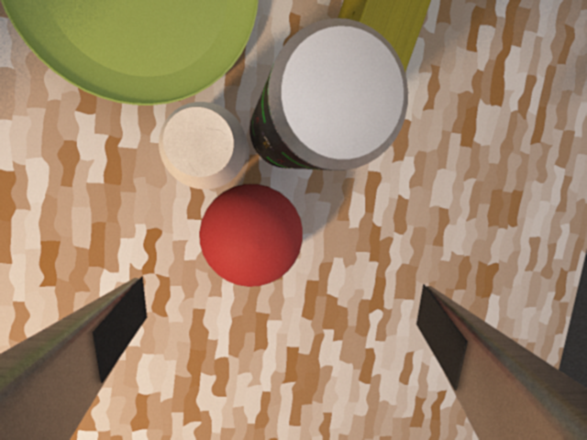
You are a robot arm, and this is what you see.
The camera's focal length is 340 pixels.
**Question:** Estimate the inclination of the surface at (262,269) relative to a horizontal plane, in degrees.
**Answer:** 29 degrees

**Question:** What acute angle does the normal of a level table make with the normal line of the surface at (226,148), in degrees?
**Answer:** 0 degrees

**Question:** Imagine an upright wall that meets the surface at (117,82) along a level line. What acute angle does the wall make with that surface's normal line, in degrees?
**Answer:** 21 degrees

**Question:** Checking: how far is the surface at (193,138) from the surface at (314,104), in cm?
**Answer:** 6cm

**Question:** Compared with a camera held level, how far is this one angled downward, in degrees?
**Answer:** 77 degrees

